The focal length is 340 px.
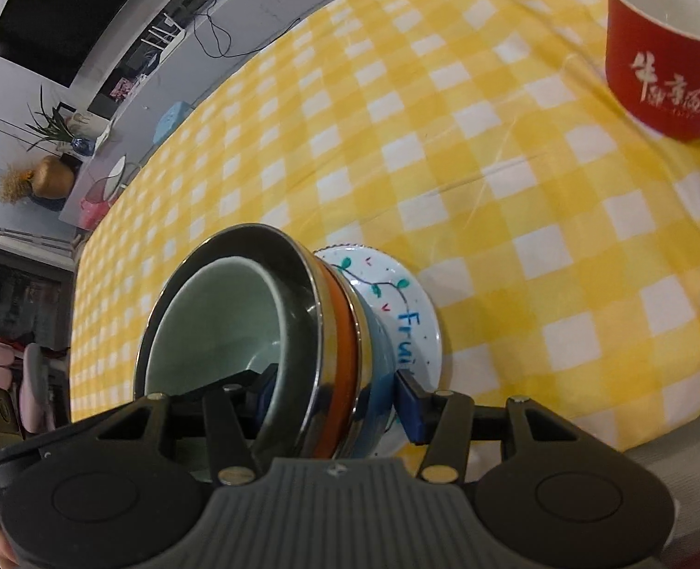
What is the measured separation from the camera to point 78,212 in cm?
196.5

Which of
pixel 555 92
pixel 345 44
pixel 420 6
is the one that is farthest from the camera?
pixel 345 44

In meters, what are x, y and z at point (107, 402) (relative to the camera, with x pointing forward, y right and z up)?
(0.443, -0.397, -0.192)

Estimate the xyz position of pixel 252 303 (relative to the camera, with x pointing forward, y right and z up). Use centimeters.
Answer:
(14.7, -4.2, -0.8)

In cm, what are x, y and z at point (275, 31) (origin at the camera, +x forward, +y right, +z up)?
(129.9, -34.1, 120.8)

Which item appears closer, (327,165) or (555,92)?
(555,92)

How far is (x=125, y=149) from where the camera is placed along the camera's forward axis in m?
1.644

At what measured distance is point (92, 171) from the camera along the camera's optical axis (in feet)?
5.592

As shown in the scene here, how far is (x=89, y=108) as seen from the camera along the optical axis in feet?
4.970

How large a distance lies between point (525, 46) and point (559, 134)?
98 millimetres

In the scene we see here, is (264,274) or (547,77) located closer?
(264,274)

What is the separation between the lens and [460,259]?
0.690 ft

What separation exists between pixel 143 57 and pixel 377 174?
6.581 feet

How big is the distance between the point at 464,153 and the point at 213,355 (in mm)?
207

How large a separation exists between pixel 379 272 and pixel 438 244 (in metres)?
0.043

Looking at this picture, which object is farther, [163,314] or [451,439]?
[163,314]

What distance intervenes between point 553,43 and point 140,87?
6.303 ft

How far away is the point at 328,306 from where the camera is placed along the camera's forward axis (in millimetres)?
110

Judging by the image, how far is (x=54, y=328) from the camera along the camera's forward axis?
215.5 cm

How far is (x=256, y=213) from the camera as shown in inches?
12.89

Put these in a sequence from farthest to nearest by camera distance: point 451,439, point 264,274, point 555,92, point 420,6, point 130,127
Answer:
point 130,127 > point 420,6 > point 555,92 > point 264,274 > point 451,439

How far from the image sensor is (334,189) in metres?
0.281

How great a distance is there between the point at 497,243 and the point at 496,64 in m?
0.161
